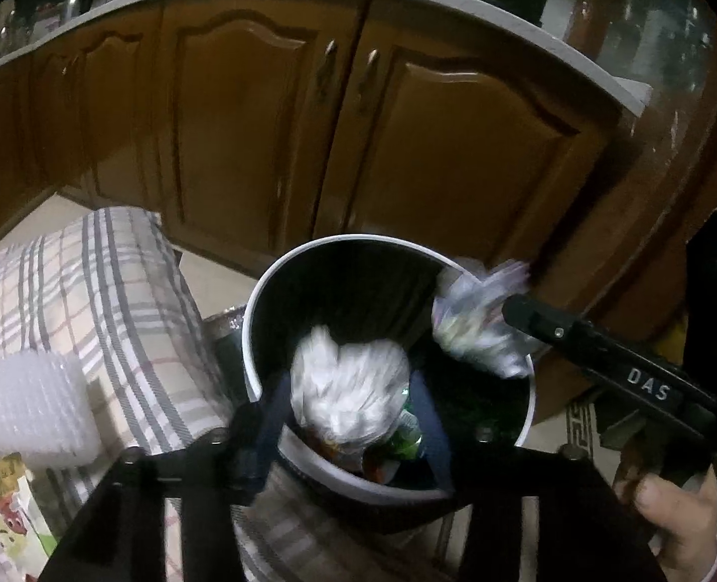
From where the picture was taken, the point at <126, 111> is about 21.5 in away.
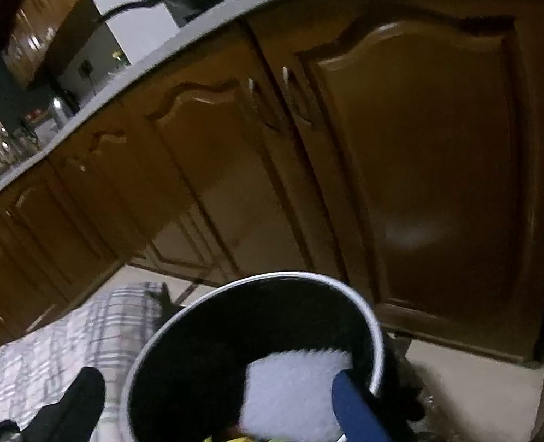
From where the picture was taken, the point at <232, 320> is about 12.7 in away.
